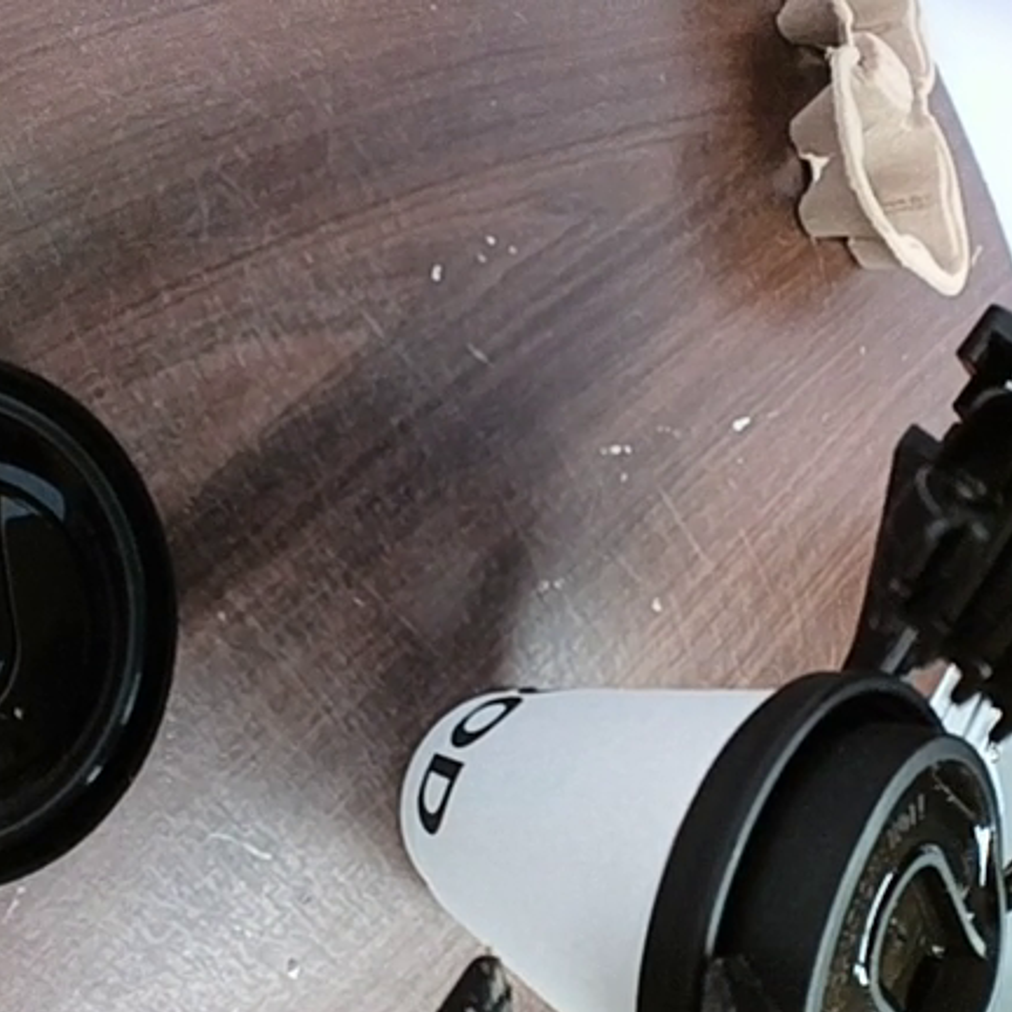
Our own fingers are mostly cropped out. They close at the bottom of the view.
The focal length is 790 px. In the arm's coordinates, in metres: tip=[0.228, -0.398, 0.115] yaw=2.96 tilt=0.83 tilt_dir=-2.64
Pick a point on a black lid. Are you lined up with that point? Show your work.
Black lid: pixel (3, 607)
Where the gripper would land if it went straight down: (319, 828)
Offset right in the picture ≈ -0.072 m
Offset up in the picture ≈ 0.051 m
Picture right, in the arm's axes = (cos(yaw), sin(yaw)) = (cos(2.96), sin(2.96)) = (-0.984, 0.181)
Picture up, in the arm's axes = (-sin(yaw), cos(yaw)) = (-0.181, -0.984)
Move = offset right × picture right + offset up × picture up = -0.072 × (-0.984, 0.181) + 0.051 × (-0.181, -0.984) = (0.062, -0.063) m
Goal = tip + move = (0.228, -0.398) + (0.062, -0.063) = (0.290, -0.461) m
Length of the move = √(0.062² + (-0.063)²) = 0.088 m
Lined up (within 0.02 m)? 0.088 ≥ 0.02, so no
